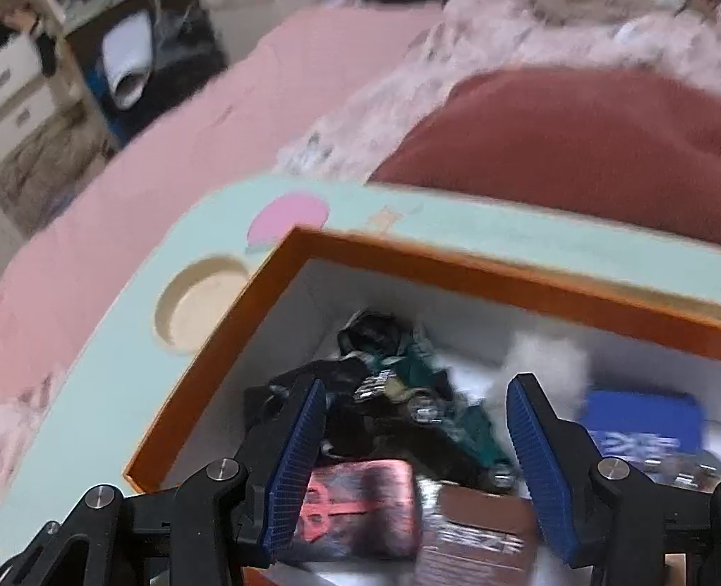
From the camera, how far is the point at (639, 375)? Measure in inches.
It's about 5.7 in away.

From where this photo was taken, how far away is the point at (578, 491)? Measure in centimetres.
6.7 cm or so.

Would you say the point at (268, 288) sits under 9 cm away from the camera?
no

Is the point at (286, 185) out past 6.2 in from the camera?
yes

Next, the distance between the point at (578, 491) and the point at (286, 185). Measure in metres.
Approximately 0.304 m.

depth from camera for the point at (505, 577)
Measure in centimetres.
Approximately 12.0 cm.

